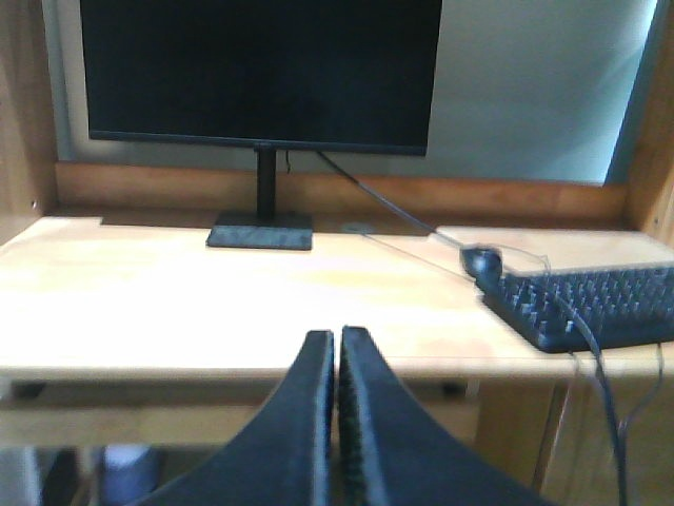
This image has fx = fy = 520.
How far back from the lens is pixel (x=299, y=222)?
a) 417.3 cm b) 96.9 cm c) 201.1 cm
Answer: b) 96.9 cm
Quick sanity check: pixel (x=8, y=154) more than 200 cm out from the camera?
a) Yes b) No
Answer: b) No
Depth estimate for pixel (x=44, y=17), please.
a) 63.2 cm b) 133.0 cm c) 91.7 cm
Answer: c) 91.7 cm
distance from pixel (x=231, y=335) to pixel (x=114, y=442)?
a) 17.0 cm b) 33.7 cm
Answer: a) 17.0 cm
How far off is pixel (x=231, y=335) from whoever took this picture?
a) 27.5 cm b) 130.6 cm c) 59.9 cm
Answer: c) 59.9 cm
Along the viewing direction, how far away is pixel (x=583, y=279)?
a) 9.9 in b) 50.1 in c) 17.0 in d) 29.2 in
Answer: d) 29.2 in
